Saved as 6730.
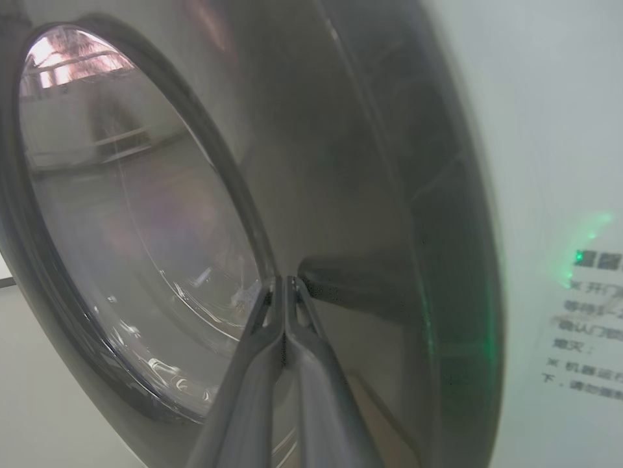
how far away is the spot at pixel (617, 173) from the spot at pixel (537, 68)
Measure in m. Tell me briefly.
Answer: approx 0.025 m
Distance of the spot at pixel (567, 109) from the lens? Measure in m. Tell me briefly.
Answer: Looks like 0.062 m.
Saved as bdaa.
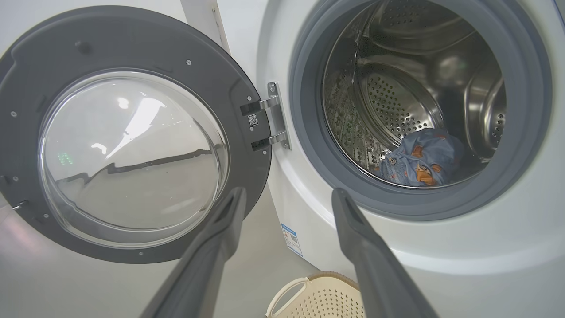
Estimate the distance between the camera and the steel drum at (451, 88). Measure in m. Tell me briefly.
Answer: It's about 0.456 m away.
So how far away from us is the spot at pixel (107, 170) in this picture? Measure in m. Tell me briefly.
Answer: Around 0.322 m.
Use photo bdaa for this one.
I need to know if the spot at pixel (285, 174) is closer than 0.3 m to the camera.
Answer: no
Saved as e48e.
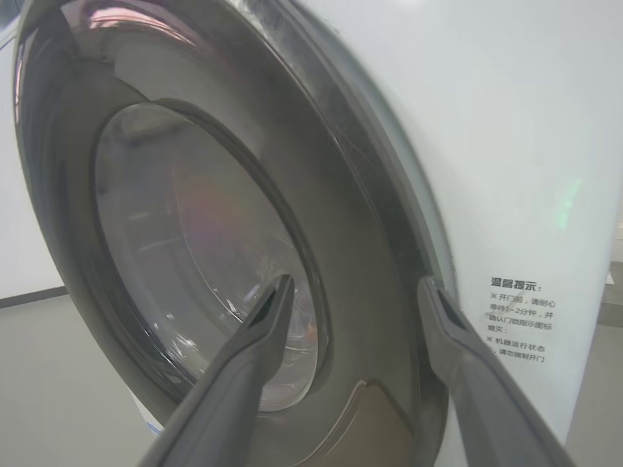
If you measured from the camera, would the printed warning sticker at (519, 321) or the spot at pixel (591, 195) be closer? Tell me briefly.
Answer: The nearer one is the spot at pixel (591, 195).
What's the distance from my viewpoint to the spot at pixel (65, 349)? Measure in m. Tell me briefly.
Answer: 1.030 m from the camera.
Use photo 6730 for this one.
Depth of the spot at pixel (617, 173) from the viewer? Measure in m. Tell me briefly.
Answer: I'd say 0.063 m.
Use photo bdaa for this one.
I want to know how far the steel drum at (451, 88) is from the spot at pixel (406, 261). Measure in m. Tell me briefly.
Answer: About 0.377 m, straight-line.
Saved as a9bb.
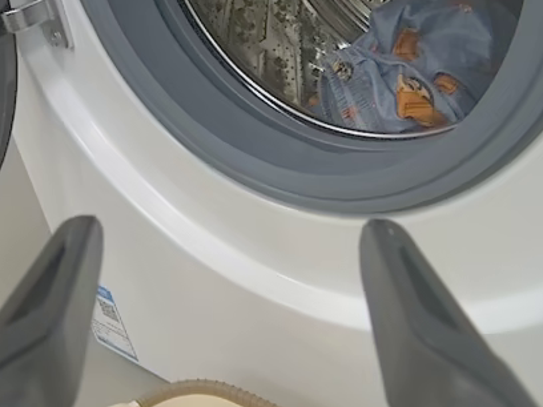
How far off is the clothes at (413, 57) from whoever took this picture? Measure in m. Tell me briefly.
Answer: The depth is 0.468 m.
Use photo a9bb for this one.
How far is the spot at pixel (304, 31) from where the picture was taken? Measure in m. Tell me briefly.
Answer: Looks like 0.644 m.
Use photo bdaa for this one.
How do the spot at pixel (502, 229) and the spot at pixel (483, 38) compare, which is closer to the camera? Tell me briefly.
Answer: The spot at pixel (483, 38) is closer to the camera.
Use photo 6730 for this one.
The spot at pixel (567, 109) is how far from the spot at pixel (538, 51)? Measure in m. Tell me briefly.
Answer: 0.012 m or so.
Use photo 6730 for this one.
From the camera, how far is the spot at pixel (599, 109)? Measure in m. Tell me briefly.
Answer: Its depth is about 0.061 m.
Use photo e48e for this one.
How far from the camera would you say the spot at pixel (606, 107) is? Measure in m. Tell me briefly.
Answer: The spot at pixel (606, 107) sits about 0.099 m away.
